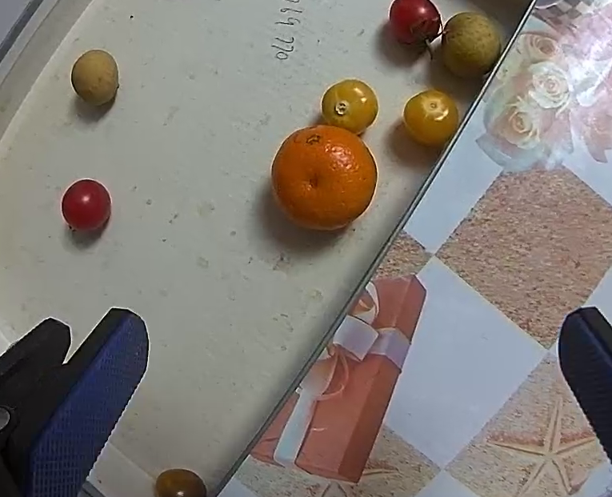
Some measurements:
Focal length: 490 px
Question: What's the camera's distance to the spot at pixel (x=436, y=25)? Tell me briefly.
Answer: Maybe 18.1 centimeters.

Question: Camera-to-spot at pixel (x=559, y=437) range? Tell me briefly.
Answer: 18.1 centimeters.

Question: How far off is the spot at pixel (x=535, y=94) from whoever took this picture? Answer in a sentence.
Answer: I'd say 19.2 centimeters.

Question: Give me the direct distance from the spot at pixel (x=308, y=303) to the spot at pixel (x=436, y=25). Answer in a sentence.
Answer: It comes to 12.6 centimeters.

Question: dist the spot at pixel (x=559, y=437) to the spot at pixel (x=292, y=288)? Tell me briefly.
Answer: ~13.2 centimeters

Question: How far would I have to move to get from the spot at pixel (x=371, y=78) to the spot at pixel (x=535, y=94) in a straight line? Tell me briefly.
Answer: About 7.4 centimeters.

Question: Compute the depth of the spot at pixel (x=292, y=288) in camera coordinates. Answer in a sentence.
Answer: It's 20.4 centimeters away.

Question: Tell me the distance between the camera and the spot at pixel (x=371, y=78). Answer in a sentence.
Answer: It's 20.2 centimeters away.

